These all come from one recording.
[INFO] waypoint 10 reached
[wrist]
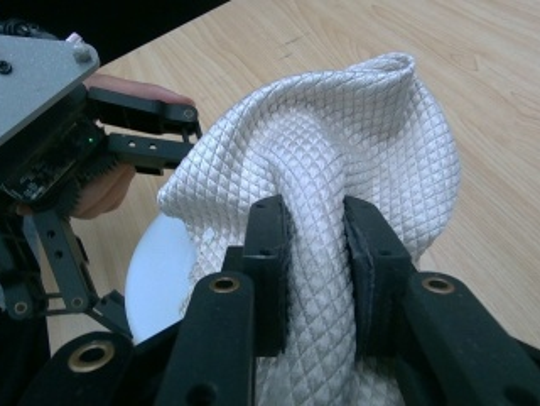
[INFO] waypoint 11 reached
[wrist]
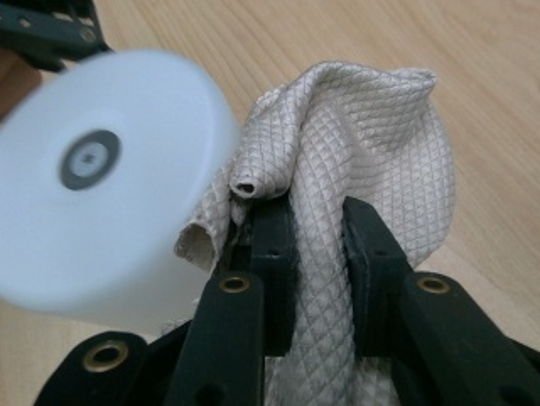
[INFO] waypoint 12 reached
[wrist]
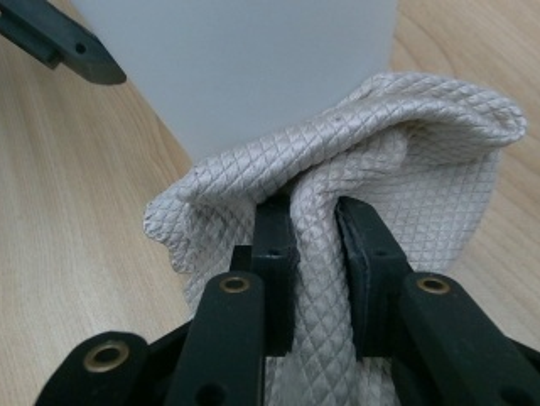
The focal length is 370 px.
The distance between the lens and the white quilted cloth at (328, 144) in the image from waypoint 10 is 11 cm.
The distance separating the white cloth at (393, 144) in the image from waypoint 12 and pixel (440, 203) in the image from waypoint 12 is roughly 3 cm.
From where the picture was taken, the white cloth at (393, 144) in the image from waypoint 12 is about 9 cm away.
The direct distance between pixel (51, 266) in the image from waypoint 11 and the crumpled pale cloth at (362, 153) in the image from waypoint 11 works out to 9 cm.
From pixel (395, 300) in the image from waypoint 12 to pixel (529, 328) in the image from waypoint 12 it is 9 cm.
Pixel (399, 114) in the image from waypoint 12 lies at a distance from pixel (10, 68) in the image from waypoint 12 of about 26 cm.
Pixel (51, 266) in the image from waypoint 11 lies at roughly 9 cm from the camera.
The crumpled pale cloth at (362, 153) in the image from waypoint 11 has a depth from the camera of 12 cm.
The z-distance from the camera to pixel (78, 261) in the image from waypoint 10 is 17 cm.
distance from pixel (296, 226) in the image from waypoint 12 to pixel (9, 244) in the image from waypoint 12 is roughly 17 cm
